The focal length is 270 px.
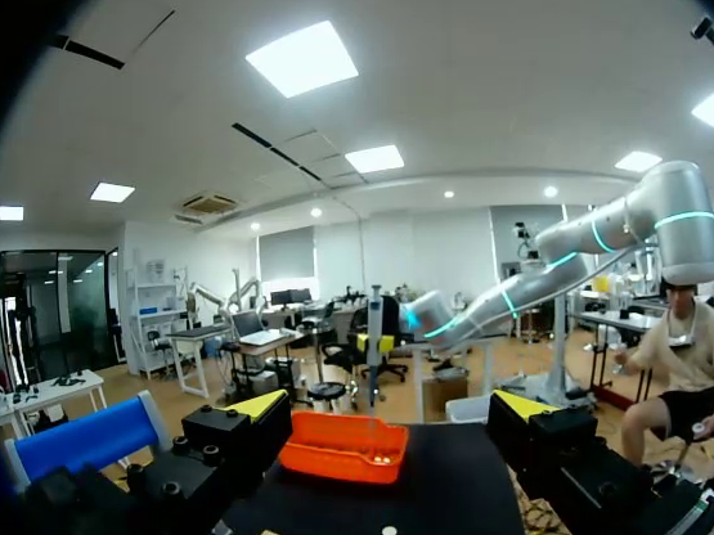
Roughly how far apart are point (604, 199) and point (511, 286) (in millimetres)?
5417

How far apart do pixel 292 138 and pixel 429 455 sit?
2744mm

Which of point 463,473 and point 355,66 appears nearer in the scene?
point 463,473

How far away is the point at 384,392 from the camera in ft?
8.538

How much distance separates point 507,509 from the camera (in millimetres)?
267

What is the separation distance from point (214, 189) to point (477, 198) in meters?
4.283

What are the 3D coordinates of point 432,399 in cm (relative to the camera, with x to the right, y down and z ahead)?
(64.1, 113.6, 209.7)

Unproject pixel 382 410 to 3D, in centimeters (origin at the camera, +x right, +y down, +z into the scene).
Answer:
(21.1, 128.7, 221.1)

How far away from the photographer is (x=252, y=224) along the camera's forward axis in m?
5.231

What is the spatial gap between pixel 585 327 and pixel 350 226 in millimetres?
5240

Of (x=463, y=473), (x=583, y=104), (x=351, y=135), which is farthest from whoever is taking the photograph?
(x=351, y=135)

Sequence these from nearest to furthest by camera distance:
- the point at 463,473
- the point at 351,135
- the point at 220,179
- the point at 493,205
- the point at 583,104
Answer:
the point at 463,473, the point at 583,104, the point at 351,135, the point at 220,179, the point at 493,205

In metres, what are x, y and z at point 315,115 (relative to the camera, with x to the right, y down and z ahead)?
(-0.390, -1.346, 2.125)

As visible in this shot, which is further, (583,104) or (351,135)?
(351,135)

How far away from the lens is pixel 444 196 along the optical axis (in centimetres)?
432.0

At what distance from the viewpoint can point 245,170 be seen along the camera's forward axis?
9.832 feet

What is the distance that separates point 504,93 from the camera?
1.666m

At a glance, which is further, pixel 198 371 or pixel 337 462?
pixel 198 371

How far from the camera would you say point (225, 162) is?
8.824 ft

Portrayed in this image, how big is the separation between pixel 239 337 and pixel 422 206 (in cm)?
400.7

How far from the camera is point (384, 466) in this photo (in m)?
0.406

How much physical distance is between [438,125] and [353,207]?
272.4cm

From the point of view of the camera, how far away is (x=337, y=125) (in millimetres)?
2330
